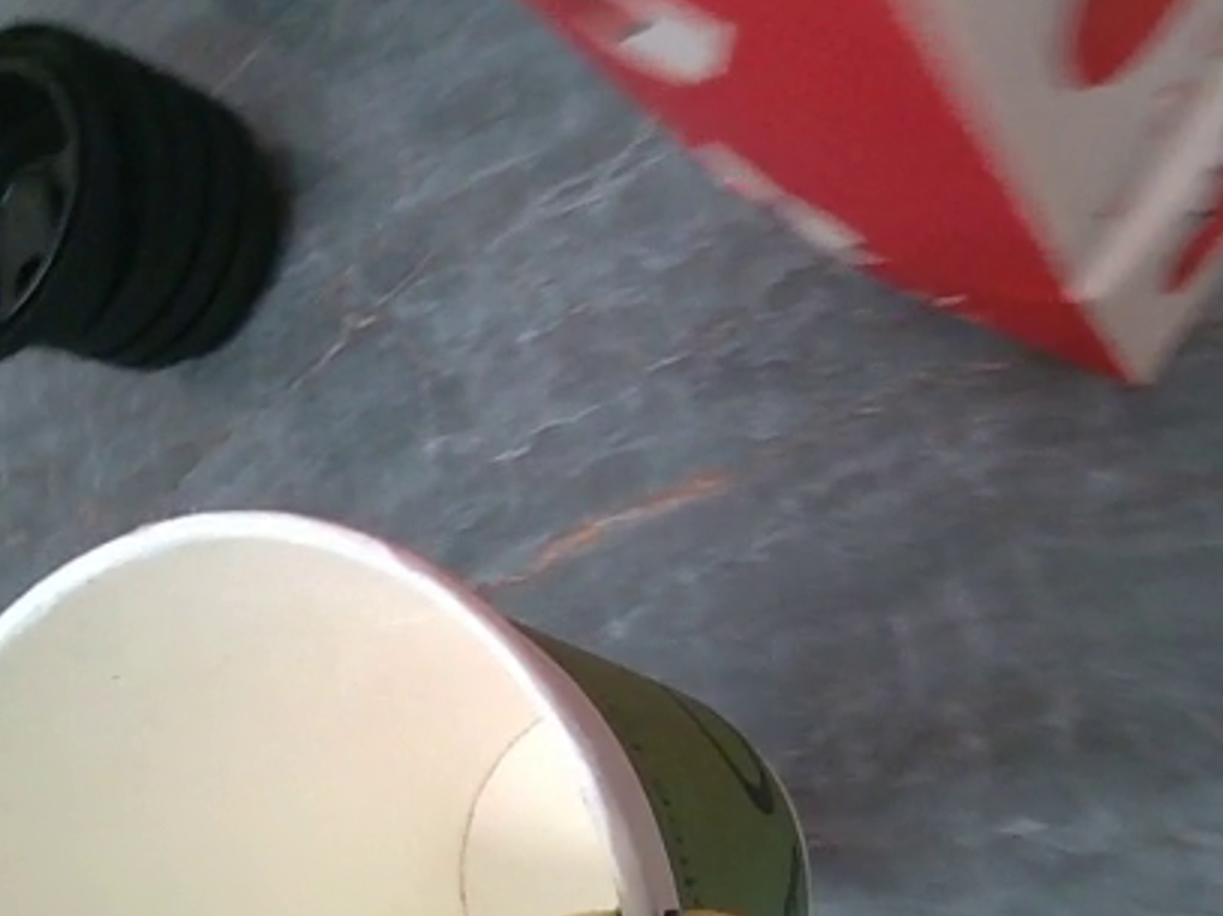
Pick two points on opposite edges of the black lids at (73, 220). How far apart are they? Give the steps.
Actual size ≈ 8.7 cm
Endpoints: (71, 351), (76, 30)
Size in the image = √((76 - 71)² + (351 - 30)²) = 321 px
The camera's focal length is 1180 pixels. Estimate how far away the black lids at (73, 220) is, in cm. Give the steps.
Depth = focal length · actual size / size in the image = 1180 · 8.7 / 321 = 32.0 cm
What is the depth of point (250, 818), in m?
0.15
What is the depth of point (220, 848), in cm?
14.7
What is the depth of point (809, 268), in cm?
26.2
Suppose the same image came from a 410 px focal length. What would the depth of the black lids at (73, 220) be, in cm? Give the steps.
Depth = focal length · actual size / size in the image = 410 · 8.7 / 321 = 11.1 cm
